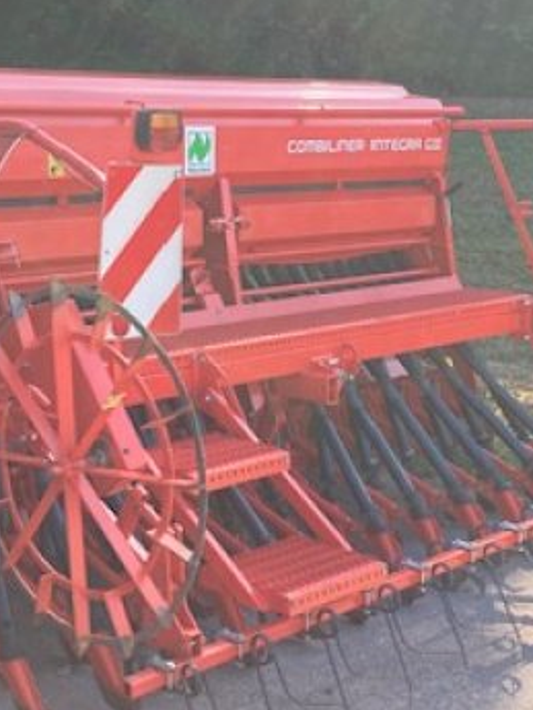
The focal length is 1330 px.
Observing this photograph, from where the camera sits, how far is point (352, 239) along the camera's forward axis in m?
4.70

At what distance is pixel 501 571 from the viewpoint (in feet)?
14.1

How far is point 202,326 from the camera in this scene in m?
3.93

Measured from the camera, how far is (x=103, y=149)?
3843 millimetres

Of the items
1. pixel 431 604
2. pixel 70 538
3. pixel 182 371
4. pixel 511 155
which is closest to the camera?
pixel 70 538

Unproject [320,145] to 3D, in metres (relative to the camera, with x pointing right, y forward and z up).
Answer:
(0.18, 4.36, 0.69)

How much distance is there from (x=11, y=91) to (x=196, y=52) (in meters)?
7.61

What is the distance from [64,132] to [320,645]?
1601 millimetres

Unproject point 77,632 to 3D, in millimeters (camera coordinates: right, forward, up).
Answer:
(-405, 2847, -592)

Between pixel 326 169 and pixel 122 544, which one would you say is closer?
pixel 122 544

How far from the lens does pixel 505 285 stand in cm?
791

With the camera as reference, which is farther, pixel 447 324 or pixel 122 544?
pixel 447 324

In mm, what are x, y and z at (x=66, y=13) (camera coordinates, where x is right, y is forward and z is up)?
(-1744, 11412, 2993)

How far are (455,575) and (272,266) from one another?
3.82 ft

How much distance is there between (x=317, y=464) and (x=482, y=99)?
24.9 feet

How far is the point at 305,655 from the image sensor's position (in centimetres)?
370

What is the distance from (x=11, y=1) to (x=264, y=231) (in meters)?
7.92

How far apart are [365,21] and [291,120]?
23.0ft

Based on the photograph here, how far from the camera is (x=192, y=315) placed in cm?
398

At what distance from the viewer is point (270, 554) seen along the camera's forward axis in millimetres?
3437

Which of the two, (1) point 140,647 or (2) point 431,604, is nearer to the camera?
(1) point 140,647

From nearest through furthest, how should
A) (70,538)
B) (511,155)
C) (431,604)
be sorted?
(70,538), (431,604), (511,155)

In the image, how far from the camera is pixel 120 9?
11.0 metres
